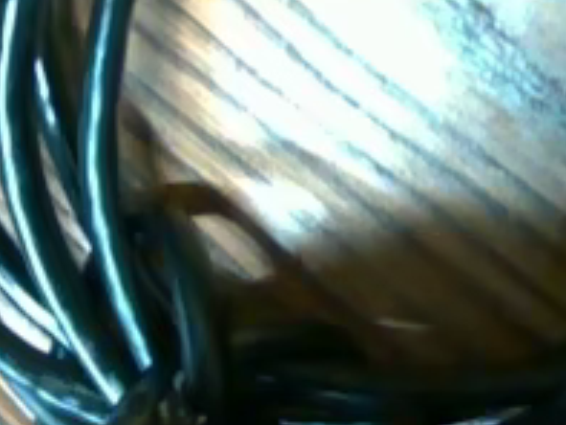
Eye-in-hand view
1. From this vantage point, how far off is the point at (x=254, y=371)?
Estimated at 11.1 centimetres.
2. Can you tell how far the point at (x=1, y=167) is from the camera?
It's about 10.5 centimetres away.
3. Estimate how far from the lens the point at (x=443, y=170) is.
10.4 centimetres from the camera.
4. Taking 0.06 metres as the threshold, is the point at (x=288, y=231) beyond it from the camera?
Yes.
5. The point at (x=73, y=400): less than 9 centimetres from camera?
No.
